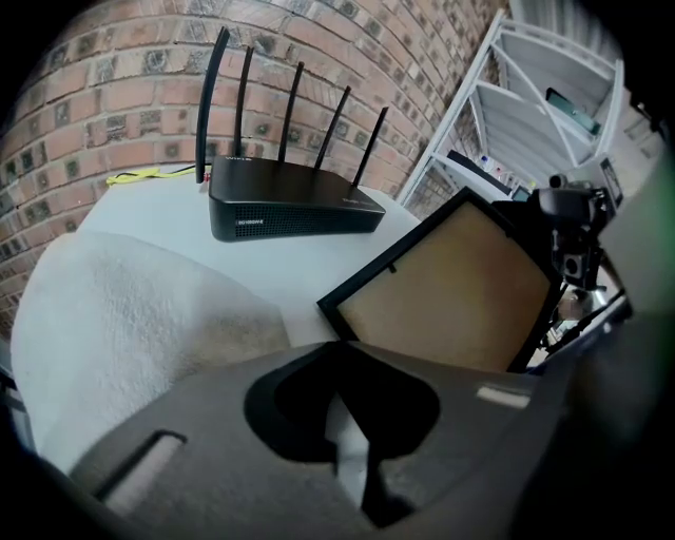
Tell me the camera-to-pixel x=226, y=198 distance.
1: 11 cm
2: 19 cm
1
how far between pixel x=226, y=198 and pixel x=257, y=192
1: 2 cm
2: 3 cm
2
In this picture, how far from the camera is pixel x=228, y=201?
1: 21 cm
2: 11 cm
2
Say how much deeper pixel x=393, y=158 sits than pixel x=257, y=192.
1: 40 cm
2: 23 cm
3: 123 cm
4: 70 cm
1
